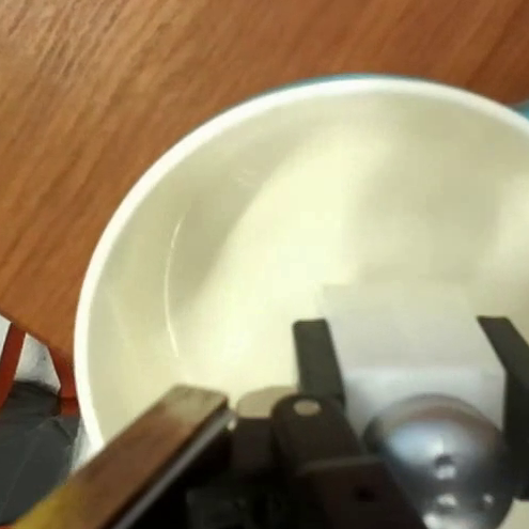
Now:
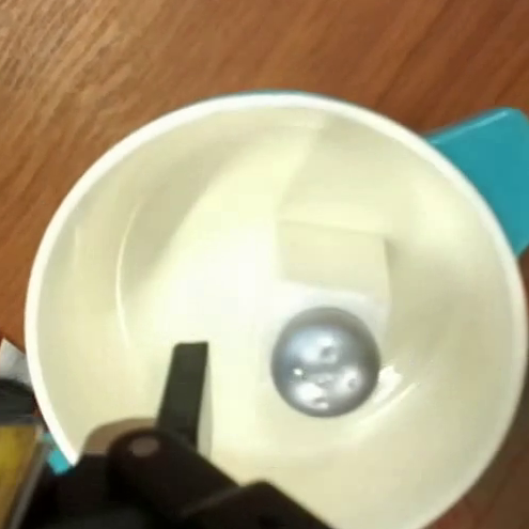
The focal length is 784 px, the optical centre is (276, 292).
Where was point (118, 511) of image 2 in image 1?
on the gripper
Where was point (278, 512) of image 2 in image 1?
on the gripper
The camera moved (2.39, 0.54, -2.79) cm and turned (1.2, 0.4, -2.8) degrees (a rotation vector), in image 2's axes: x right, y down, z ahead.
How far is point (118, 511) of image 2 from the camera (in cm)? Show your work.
Match in image 1: it moves with the camera, so can't triangulate
Depth ≈ 11.1 cm
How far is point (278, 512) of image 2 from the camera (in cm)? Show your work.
Match in image 1: it moves with the camera, so can't triangulate
Depth ≈ 9.4 cm
